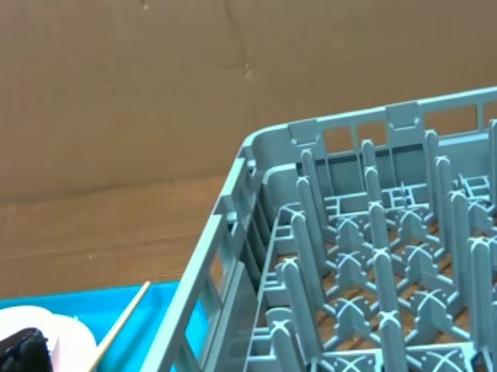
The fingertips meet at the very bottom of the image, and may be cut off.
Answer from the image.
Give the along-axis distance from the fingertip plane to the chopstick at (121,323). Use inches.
8 inches

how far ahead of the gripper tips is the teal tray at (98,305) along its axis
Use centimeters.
27 centimeters

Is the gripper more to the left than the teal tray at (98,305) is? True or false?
false

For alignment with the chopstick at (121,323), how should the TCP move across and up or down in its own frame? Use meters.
0.12 meters left / 0.18 meters down

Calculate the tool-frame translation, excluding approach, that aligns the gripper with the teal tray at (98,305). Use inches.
6 inches left / 8 inches down

